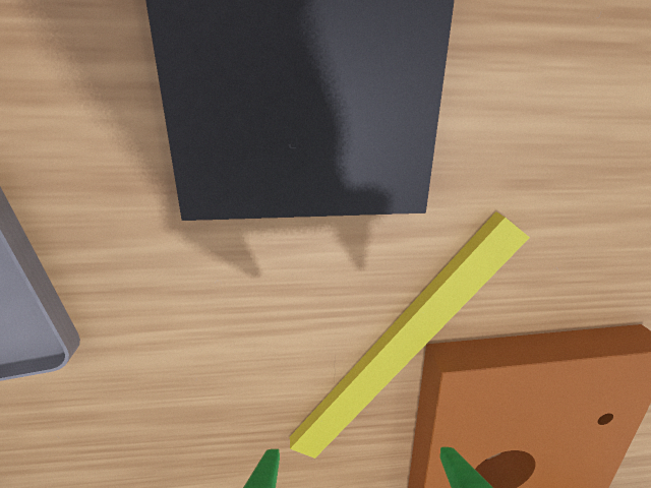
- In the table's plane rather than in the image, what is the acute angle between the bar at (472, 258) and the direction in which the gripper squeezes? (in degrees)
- Approximately 54 deg.
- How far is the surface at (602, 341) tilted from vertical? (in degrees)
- Approximately 0 deg.
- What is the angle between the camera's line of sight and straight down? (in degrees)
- Approximately 26 deg.
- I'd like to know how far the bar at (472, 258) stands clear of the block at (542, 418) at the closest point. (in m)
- Approximately 0.007 meters.
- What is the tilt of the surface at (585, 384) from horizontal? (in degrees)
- Approximately 0 deg.
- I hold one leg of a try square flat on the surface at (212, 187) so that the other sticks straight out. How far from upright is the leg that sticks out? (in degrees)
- Approximately 0 deg.
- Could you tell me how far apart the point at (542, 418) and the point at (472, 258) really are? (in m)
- Approximately 0.109 meters.
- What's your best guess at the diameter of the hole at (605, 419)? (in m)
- Approximately 0.009 meters.
